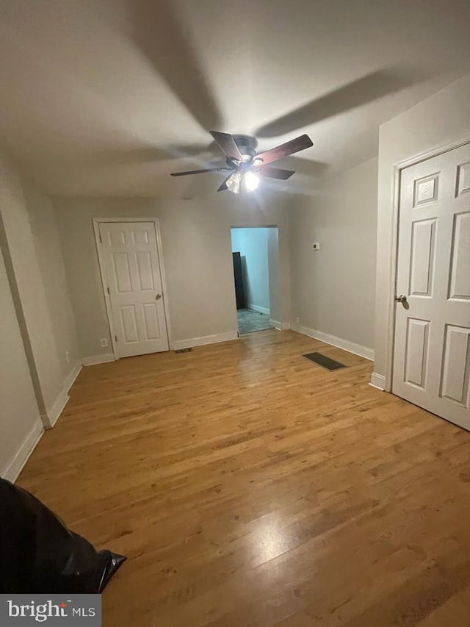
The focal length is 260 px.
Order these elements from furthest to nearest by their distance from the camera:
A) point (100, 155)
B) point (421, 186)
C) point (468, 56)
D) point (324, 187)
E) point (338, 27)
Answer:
point (324, 187)
point (100, 155)
point (421, 186)
point (468, 56)
point (338, 27)

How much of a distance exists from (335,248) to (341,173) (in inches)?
37.7

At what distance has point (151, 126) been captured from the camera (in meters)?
2.01

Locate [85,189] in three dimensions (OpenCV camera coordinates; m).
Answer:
(-1.92, -1.60, 3.36)

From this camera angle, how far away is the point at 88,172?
2.82m

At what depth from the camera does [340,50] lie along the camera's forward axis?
1.43 m

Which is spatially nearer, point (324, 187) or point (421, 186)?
point (421, 186)

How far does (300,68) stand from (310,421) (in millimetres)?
2463

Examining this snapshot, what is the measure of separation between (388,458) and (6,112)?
345 cm

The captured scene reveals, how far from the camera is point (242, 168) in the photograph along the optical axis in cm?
237

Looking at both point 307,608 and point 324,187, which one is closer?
point 307,608

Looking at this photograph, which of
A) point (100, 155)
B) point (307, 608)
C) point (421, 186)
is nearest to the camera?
point (307, 608)

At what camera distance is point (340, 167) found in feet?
10.6

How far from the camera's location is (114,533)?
1376 mm

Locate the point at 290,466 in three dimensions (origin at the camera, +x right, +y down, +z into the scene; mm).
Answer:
(373, 1028, 1758)

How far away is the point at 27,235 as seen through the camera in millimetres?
2561

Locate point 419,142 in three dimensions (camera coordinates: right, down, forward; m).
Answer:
(1.43, -1.32, 2.02)

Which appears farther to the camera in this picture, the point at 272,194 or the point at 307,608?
the point at 272,194

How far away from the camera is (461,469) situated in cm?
165

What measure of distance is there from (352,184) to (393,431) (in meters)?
2.89

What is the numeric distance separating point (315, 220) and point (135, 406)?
3.60 metres

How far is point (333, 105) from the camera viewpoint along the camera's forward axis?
1916 mm

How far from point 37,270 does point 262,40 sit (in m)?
2.71
